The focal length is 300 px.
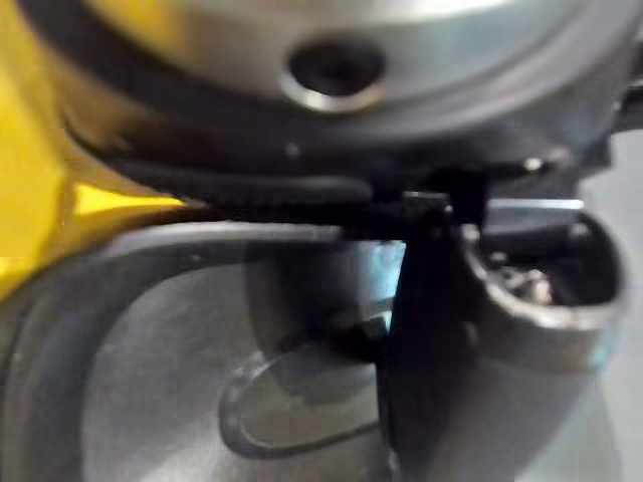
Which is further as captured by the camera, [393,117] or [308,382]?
[308,382]

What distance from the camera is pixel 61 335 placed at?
0.068 meters

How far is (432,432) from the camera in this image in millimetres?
61

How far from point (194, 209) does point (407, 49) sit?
0.179 ft

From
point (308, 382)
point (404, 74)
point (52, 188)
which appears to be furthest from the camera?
point (308, 382)

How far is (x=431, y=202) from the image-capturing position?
60 millimetres

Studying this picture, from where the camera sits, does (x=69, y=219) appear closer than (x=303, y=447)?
Yes

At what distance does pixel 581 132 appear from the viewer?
8.3 centimetres

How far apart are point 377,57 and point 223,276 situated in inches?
2.62

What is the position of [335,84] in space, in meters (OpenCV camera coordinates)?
(0.000, -0.030, 0.052)

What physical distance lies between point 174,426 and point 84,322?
42 mm

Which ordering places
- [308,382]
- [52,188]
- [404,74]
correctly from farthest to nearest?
[308,382] → [52,188] → [404,74]

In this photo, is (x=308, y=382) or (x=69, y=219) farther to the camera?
(x=308, y=382)

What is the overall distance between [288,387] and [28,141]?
98 millimetres

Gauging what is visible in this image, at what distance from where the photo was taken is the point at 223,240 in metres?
0.076

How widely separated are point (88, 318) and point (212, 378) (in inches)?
1.52

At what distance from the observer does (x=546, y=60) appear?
0.167ft

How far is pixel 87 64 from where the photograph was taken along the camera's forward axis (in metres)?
0.056

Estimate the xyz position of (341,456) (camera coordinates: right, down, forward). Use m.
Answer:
(0.003, 0.078, 0.119)

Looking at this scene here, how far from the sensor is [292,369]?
105 millimetres

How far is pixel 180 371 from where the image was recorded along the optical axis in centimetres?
9.0

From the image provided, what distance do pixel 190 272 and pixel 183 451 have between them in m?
0.058

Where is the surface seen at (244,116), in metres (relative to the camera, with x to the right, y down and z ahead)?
(-0.016, -0.026, 0.055)
